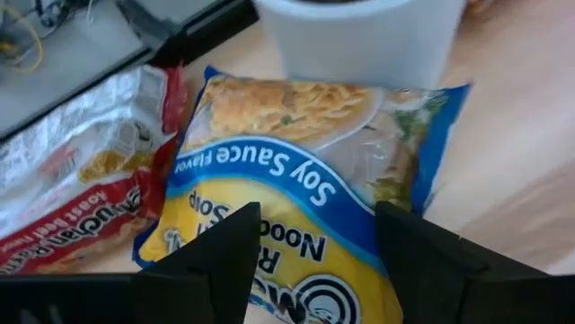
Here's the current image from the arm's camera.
I'd like the distance from the camera to the surface at (272, 219). A rough figure will do. Use a full sentence. -> The distance between the lens and the surface at (272, 219) is 107 millimeters.
What's the depth to the surface at (125, 261)? A rough figure will do. Use a full sentence. -> Judging by eye, the surface at (125, 261) is 164 millimeters from the camera.
Which sits closer to the camera, the surface at (483, 259) or the surface at (494, 178), in this frame? Use a full sentence. -> From the camera's viewpoint, the closer of the surface at (483, 259) and the surface at (494, 178) is the surface at (483, 259).
What's the camera depth reading for the surface at (483, 172)? A rough figure will do. Use a full sentence. -> From where the picture was taken, the surface at (483, 172) is about 141 millimeters away.
How far back from the lens is the surface at (289, 40)? A rough figure will do. Use a full sentence. -> The surface at (289, 40) appears at a camera distance of 124 millimeters.
Could you work out the distance between the surface at (494, 178) and the surface at (483, 172)? A rough figure will do. Use a full sentence. -> The segment joining the surface at (494, 178) and the surface at (483, 172) has a length of 5 millimeters.
